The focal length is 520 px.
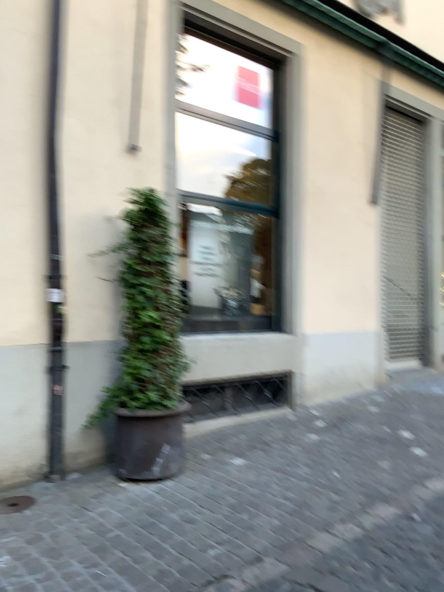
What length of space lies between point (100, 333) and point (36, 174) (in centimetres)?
132

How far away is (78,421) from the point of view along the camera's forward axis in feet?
13.2

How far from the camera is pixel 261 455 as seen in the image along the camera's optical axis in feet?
13.2

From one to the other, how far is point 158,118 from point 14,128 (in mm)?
1333

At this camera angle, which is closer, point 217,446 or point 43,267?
point 43,267

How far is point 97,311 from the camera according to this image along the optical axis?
166 inches

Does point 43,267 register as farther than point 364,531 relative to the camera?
Yes

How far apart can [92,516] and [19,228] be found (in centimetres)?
206

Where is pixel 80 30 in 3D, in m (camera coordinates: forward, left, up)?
(4.17, 1.14, 2.14)

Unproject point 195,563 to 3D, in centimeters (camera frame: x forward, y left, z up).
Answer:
(261, 13, -134)

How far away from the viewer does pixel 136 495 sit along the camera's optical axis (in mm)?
3430

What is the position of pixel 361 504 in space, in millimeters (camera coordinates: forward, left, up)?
(3168, -847, -1266)

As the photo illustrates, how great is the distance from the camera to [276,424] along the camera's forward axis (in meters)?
4.78

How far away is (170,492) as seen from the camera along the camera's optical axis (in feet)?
11.3

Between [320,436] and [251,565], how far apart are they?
1.95 metres

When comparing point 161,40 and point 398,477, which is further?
point 161,40

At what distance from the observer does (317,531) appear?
288 centimetres

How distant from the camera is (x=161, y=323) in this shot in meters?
4.06

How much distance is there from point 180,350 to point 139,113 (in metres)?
2.15

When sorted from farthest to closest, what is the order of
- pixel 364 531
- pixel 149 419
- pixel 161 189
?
1. pixel 161 189
2. pixel 149 419
3. pixel 364 531

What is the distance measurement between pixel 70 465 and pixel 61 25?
3416 millimetres

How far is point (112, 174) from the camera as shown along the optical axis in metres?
4.33

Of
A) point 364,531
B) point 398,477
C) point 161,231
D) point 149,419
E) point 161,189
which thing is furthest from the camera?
point 161,189
